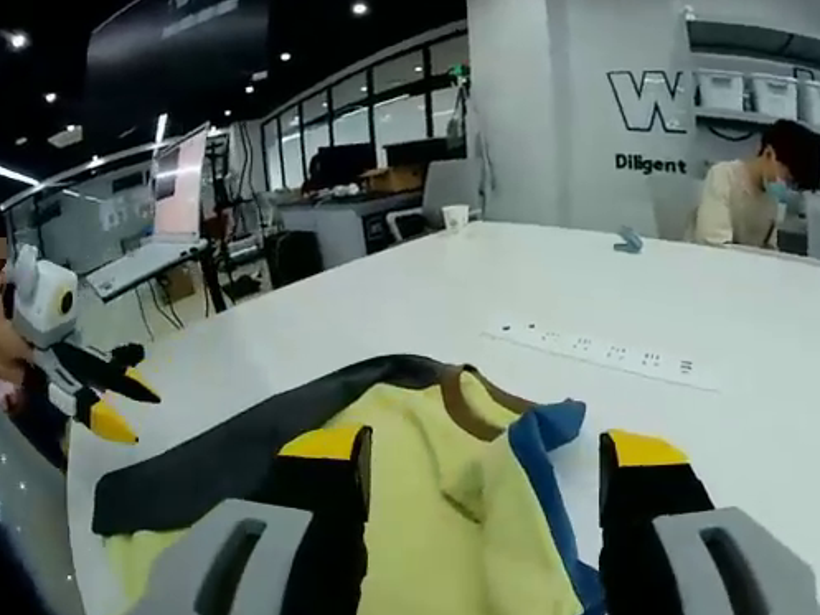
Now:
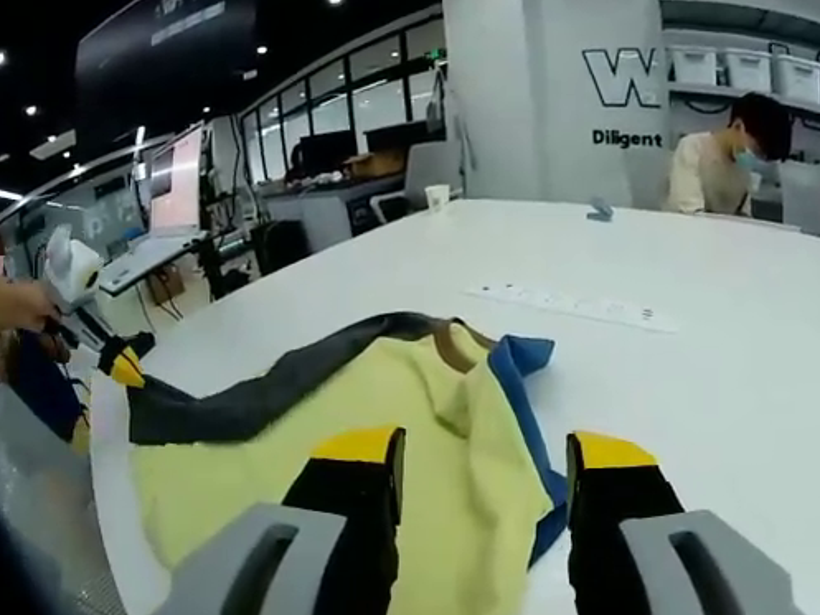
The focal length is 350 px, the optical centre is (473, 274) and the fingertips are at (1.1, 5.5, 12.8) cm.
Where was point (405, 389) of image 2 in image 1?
[405, 451]
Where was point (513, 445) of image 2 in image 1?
[538, 540]
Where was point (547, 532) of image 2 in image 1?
out of view
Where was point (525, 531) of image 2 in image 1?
out of view
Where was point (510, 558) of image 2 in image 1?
out of view
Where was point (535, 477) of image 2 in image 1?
[563, 579]
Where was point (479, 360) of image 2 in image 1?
[495, 425]
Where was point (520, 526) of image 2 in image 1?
out of view
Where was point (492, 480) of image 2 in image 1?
[510, 584]
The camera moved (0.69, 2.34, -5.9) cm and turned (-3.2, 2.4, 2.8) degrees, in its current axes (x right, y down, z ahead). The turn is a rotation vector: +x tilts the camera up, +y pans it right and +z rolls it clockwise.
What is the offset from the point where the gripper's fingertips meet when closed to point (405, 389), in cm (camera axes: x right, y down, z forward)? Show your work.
In image 1: (405, 451)
Lens distortion: too large to triangulate
Estimated depth ≈ 31.8 cm
Right of the camera ≈ -6.5 cm
Down from the camera ≈ 11.1 cm
From the fingertips = (right, down, depth) − fingertips = (-6.5, 11.1, 31.8) − (1.1, 5.5, 12.8) = (-7.6, 5.6, 19.0) cm
Between the fingers? no
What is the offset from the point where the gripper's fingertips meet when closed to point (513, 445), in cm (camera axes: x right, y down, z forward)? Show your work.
In image 1: (538, 540)
Lens distortion: too large to triangulate
Estimated depth ≈ 22.6 cm
Right of the camera ≈ 2.9 cm
Down from the camera ≈ 12.2 cm
From the fingertips = (right, down, depth) − fingertips = (2.9, 12.2, 22.6) − (1.1, 5.5, 12.8) = (1.8, 6.7, 9.8) cm
Between the fingers? no
